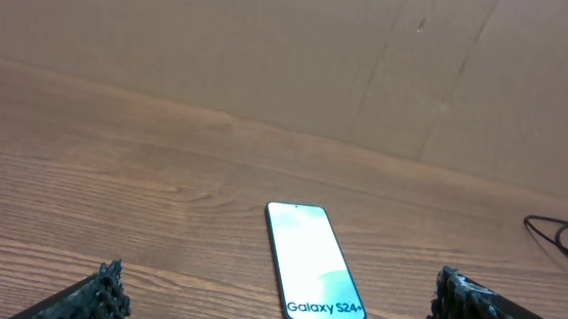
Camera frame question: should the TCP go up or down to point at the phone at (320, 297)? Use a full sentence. For the fingers to point right at the phone at (320, 297), the wrist-cam view says move down.
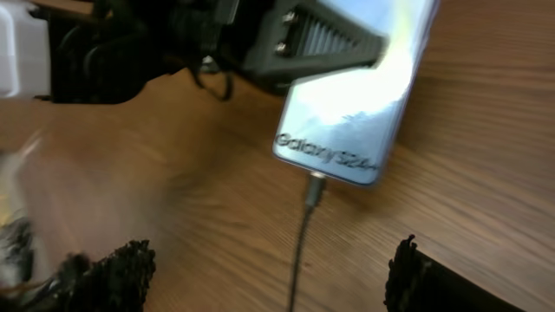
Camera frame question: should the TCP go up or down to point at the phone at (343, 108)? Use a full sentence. For the fingers to point right at the phone at (343, 108), the wrist-cam view says move up.
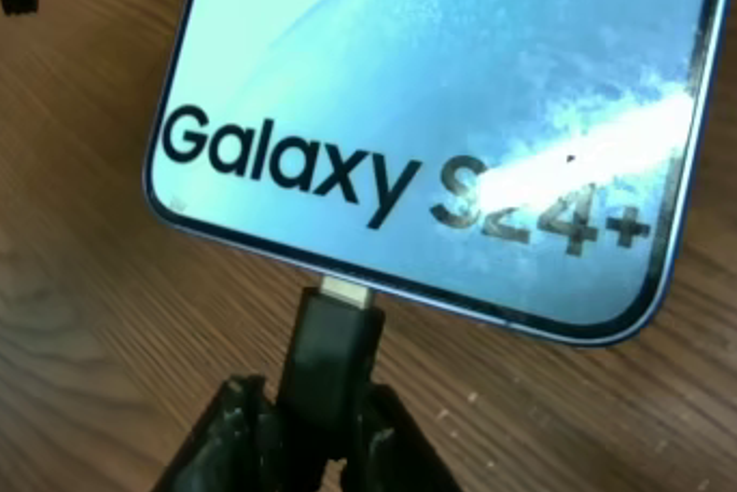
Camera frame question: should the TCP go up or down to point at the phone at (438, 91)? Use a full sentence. For the fingers to point right at the phone at (438, 91), the wrist-cam view says move up.
